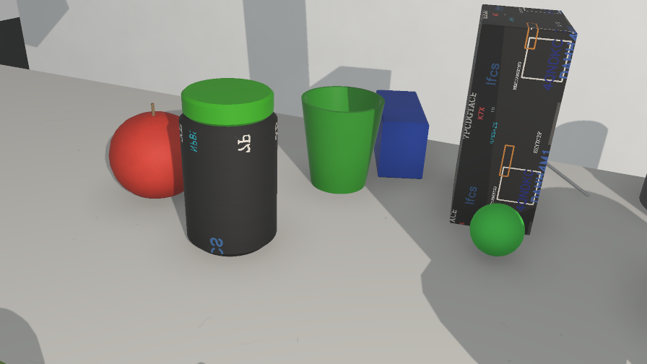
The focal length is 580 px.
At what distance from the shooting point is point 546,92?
416 millimetres

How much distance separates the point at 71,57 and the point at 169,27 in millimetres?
236

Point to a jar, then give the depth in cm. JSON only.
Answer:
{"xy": [229, 165], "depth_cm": 38.3}

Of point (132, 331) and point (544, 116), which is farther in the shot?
point (544, 116)

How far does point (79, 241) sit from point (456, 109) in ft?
1.93

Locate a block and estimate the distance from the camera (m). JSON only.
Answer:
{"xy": [401, 136], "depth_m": 0.532}

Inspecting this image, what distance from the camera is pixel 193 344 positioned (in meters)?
0.34

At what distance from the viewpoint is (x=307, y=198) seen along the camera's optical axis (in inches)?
19.98

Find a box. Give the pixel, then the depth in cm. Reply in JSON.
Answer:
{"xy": [511, 109], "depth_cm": 42.8}

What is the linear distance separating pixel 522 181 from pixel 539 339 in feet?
0.45

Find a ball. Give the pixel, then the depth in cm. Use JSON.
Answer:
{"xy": [497, 230], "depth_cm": 41.6}

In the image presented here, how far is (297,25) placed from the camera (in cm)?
89.1

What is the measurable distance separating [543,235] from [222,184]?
26.3cm

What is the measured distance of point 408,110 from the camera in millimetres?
556

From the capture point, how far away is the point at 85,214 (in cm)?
46.8

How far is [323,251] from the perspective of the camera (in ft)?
1.42

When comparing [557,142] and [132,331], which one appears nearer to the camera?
[132,331]

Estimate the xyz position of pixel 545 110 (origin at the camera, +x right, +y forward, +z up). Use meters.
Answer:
(0.162, 0.422, 0.053)

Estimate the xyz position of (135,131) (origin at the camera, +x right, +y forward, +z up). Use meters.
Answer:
(-0.149, 0.459, 0.040)

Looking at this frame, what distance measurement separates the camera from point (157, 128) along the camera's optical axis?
0.46 meters

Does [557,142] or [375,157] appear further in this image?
[557,142]
